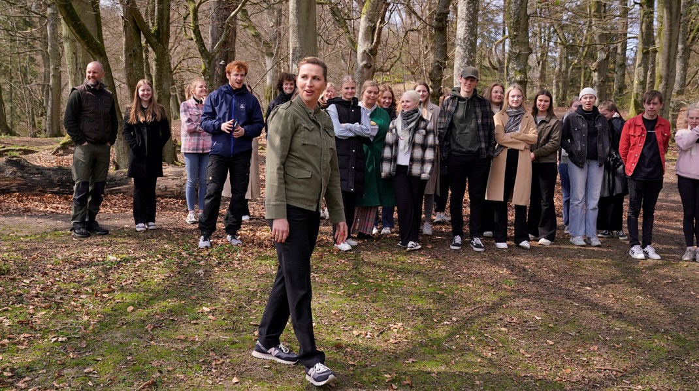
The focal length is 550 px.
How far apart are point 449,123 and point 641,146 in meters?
2.63

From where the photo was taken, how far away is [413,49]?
2656 cm

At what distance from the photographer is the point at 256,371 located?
3977 millimetres

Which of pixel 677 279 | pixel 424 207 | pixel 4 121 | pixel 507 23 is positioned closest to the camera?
pixel 677 279

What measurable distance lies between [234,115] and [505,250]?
4.08 meters

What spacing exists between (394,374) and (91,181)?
5189 millimetres

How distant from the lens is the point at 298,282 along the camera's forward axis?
12.3 feet

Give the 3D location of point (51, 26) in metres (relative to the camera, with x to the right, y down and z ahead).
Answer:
(-12.10, -6.87, 22.19)

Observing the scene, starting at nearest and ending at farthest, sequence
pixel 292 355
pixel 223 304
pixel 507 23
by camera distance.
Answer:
1. pixel 292 355
2. pixel 223 304
3. pixel 507 23

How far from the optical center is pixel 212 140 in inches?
267

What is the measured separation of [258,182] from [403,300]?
14.9 feet

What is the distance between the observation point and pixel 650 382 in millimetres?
4285

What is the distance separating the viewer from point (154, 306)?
5109 millimetres

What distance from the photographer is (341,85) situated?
23.3 feet

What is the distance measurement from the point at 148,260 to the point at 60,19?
18.0 m

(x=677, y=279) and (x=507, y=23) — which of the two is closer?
(x=677, y=279)

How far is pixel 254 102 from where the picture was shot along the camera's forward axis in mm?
6973

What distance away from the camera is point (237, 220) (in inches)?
280

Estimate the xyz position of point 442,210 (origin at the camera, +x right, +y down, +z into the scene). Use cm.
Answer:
(156, 25, 919)

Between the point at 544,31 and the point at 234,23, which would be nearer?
the point at 234,23

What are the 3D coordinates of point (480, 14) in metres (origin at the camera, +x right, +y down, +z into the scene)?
(5.08, -7.04, 21.19)

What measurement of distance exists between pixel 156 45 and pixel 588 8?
16337 millimetres

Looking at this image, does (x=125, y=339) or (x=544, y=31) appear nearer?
(x=125, y=339)
